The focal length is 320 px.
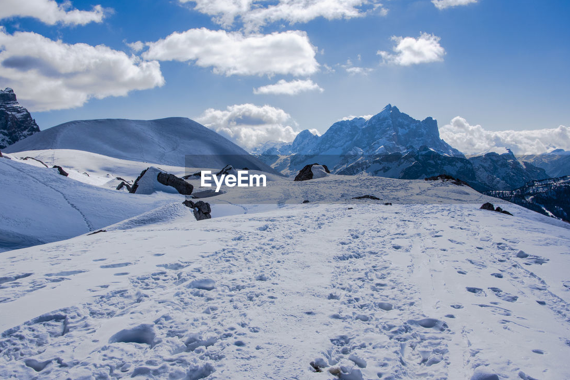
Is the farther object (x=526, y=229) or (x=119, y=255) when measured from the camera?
(x=526, y=229)

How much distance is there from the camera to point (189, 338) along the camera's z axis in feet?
14.0

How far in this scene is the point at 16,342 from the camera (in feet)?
13.0

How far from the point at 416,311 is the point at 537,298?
2.35 metres

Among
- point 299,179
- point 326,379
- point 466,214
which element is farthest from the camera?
point 299,179

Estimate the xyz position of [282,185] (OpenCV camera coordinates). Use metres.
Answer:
(-0.20, -0.37, 24.69)

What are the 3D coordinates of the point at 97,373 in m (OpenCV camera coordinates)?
(-2.04, 2.00, 3.58)

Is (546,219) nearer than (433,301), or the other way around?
(433,301)

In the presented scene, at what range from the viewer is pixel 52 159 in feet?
166

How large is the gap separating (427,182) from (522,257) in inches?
643

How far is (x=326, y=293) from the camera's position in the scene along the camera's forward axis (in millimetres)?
5694

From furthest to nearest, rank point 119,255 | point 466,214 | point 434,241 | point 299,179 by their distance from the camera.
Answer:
point 299,179
point 466,214
point 434,241
point 119,255

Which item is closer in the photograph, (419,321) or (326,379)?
(326,379)

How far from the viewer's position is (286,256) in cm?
783

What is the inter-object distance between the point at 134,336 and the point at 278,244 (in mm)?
4825

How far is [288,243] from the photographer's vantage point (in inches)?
354

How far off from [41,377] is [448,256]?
770 centimetres

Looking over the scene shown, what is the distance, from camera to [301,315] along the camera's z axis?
4918 mm

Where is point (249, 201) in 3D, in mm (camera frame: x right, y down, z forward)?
(-2151, 684, 19642)

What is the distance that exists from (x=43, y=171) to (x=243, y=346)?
16.6 meters

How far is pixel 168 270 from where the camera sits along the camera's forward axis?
6588mm

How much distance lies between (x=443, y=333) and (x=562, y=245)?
22.6ft

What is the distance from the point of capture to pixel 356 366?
382 centimetres
